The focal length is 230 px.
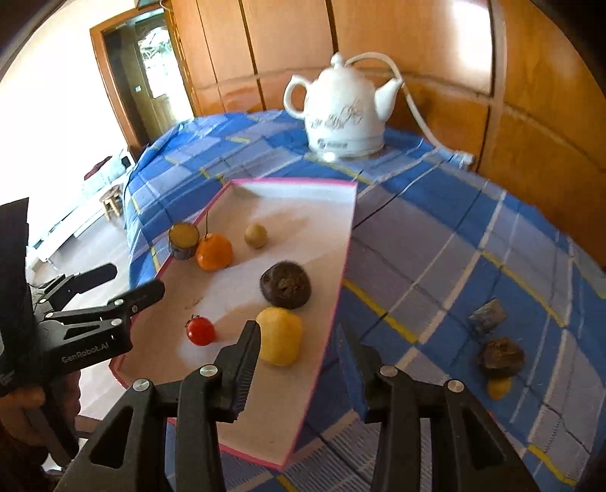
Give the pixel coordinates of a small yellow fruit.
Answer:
[498,387]

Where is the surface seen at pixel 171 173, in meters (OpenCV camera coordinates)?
(-0.327, -0.235, 0.502)

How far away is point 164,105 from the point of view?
287.0 centimetres

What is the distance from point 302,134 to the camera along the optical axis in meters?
0.478

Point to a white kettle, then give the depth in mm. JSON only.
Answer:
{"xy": [343, 108], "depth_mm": 306}

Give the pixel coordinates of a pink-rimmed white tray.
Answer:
(343, 280)

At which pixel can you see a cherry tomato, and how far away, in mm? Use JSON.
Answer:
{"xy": [200, 330], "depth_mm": 179}

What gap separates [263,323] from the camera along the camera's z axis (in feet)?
0.562

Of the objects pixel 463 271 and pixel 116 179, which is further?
pixel 116 179

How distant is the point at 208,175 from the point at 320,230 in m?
0.285

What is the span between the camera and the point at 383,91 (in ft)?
0.940

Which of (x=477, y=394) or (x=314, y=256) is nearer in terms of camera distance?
(x=477, y=394)

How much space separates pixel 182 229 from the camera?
229 millimetres

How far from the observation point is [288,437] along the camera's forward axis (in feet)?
0.446

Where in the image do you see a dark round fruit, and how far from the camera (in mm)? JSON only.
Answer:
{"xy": [286, 285], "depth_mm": 194}

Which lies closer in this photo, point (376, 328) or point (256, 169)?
point (376, 328)

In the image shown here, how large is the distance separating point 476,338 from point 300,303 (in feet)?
0.560

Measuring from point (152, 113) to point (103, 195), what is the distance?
2582 mm

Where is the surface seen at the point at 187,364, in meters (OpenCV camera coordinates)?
(-0.101, 0.092, 0.182)

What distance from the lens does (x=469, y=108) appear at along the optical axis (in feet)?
0.892

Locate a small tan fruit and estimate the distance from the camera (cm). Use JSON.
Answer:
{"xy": [256, 235], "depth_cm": 24.9}

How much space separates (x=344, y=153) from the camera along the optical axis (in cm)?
36.7

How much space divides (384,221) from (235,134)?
0.550 metres
